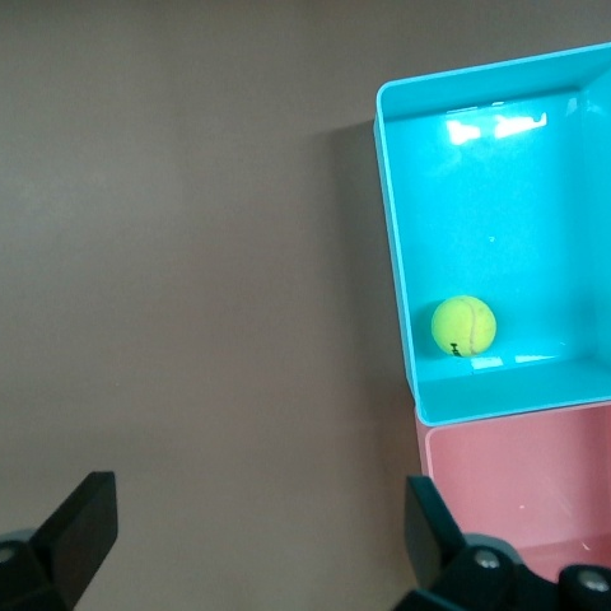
<question>8.8 cm of clearance, enough for the yellow-green tennis ball?
(a) No
(b) Yes</question>
<answer>b</answer>
<question>Seen from the camera, which is farther off, the pink bin seen at <575, 484> or the yellow-green tennis ball?
(a) the pink bin
(b) the yellow-green tennis ball</question>
<answer>a</answer>
